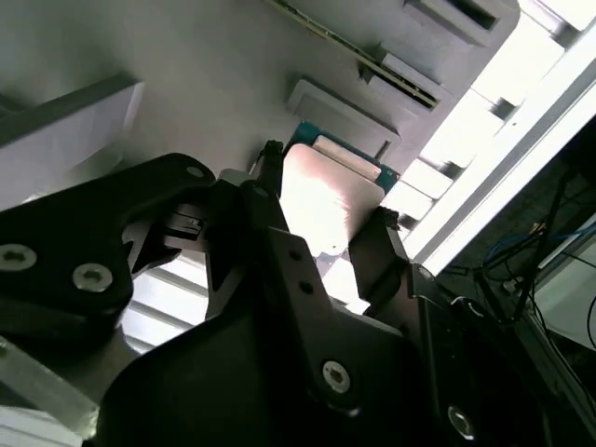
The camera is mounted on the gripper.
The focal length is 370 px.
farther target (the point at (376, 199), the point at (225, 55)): the point at (225, 55)
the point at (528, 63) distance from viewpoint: 177 mm
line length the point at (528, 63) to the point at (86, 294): 208 mm
